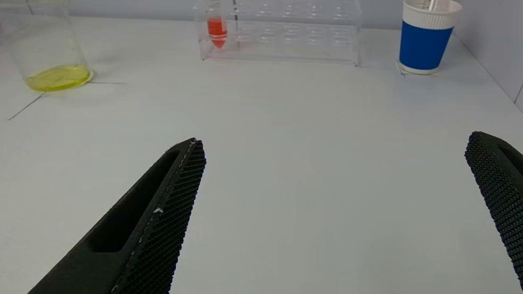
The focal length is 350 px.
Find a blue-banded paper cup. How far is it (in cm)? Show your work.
Pixel: (428, 24)
Opposite edges: (426, 74), (432, 10)
Apparent size = sqrt((432 - 426)**2 + (74 - 10)**2) = 64 px
True size ~ 8.9 cm
Depth = focal length * true size / apparent size = 350 * 8.9 / 64 = 48.7 cm
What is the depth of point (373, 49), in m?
0.571
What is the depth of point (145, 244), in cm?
8.0
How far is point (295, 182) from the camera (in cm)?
31.5
